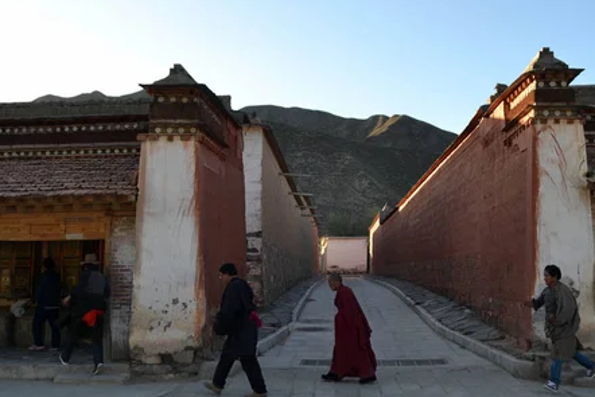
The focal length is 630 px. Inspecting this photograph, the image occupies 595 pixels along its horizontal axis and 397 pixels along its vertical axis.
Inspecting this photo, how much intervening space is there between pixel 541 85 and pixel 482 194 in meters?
3.68

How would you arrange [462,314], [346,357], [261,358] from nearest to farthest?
[346,357] < [261,358] < [462,314]

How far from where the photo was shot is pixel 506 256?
1013 centimetres

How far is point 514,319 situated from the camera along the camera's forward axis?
962 cm

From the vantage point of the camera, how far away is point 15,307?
10.5 m

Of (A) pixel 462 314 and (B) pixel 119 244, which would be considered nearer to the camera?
(B) pixel 119 244

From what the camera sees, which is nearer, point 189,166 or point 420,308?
point 189,166

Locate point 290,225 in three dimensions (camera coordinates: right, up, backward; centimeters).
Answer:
(-27, -102, -2418)

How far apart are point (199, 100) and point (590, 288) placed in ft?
20.3

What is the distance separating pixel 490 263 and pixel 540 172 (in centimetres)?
306

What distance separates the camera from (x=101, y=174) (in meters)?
10.0

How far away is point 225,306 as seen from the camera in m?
7.63

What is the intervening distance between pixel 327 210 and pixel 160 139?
58564 millimetres

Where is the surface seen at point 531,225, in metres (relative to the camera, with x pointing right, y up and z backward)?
(3.31, -0.38, -8.76)

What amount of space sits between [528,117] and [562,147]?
0.66m

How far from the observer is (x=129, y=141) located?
415 inches

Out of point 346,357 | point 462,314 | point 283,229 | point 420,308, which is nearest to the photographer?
point 346,357

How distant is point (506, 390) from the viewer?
762 cm

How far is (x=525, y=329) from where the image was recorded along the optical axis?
8.99 m

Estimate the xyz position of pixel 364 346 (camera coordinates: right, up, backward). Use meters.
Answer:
(0.89, -1.96, -8.37)

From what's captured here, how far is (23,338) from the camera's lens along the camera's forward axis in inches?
434

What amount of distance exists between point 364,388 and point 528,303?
2681mm
